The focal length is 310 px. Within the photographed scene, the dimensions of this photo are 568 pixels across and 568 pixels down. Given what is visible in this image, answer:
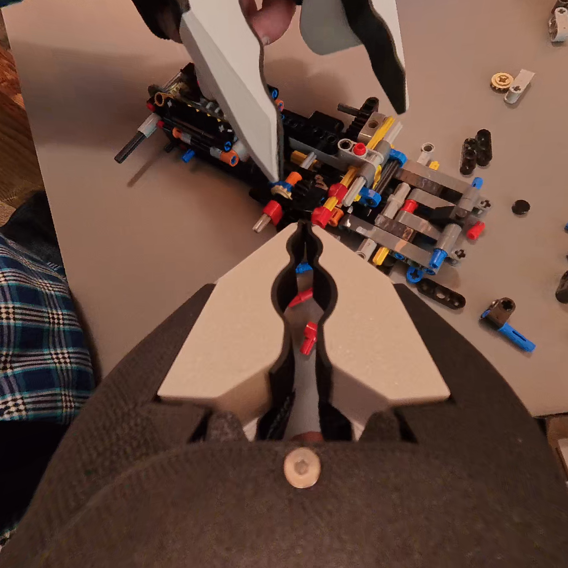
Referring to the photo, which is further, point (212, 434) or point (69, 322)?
point (69, 322)

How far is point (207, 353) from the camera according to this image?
0.076 m

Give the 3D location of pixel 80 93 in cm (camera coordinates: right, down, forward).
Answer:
(-15.9, -15.1, 24.0)

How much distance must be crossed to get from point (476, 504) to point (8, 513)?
0.450 feet

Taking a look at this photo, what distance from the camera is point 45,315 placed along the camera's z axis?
15.4 centimetres

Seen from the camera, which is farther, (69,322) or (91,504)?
(69,322)

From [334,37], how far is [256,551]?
0.202m

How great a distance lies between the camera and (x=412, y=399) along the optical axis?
6.5 cm

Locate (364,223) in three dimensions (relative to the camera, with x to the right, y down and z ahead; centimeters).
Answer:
(4.2, -3.2, 15.3)

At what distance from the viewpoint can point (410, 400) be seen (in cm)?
6.4

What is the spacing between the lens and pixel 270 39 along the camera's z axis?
0.157 m

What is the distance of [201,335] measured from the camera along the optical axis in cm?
8.1

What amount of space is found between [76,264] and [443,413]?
211 millimetres

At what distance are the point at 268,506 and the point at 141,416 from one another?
0.031 meters

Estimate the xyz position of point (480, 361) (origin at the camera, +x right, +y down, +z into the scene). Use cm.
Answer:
(4.6, 1.8, 7.0)

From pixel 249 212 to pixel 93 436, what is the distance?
0.468 ft

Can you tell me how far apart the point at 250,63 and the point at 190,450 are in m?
0.122

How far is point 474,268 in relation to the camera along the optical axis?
15.1 centimetres

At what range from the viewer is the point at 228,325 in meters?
0.082

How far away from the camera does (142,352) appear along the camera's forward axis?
7.7cm
